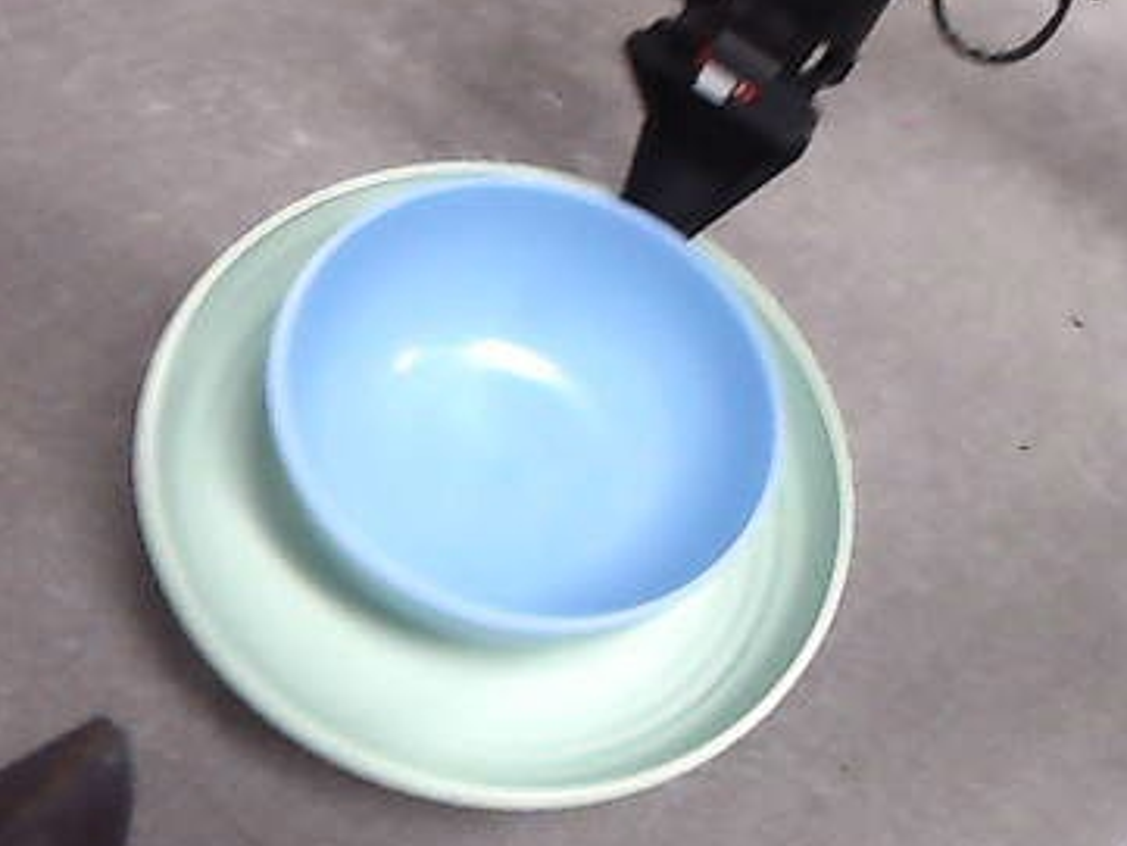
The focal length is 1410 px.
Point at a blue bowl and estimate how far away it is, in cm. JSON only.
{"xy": [522, 385], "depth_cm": 46.6}
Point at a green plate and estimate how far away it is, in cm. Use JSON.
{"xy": [438, 719], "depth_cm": 39.6}
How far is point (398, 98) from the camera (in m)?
0.61
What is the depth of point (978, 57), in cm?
70.8
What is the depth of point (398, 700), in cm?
39.5
